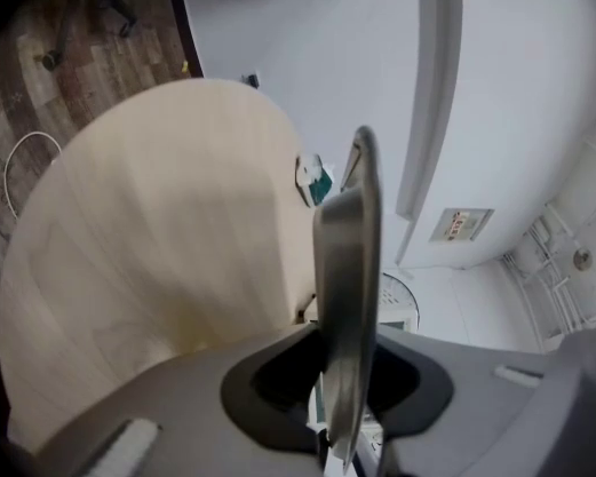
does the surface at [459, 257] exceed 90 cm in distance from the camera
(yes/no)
Yes

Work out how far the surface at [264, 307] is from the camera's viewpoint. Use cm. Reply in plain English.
The camera is separated from the surface at [264, 307] by 24.1 cm.

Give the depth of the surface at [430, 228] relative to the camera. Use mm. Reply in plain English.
From the lens, the surface at [430, 228] is about 1180 mm away.

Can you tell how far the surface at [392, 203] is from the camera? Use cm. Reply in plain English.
The surface at [392, 203] appears at a camera distance of 124.6 cm.

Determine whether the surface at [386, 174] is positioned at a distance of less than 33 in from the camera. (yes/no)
No

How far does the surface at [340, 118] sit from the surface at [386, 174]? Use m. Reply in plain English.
The surface at [386, 174] and the surface at [340, 118] sit about 0.499 m from each other.

